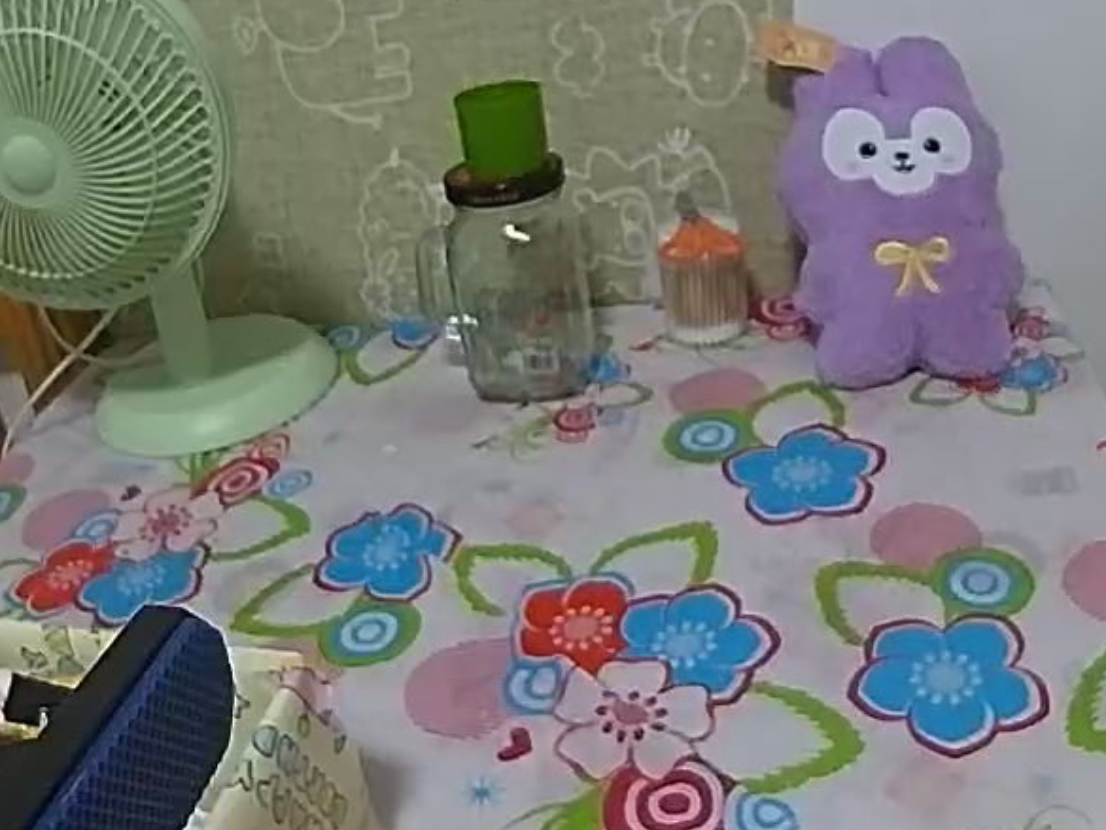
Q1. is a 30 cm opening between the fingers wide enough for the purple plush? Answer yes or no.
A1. yes

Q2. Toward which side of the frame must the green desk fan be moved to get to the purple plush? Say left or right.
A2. right

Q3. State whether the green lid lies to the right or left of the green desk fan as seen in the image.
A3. right

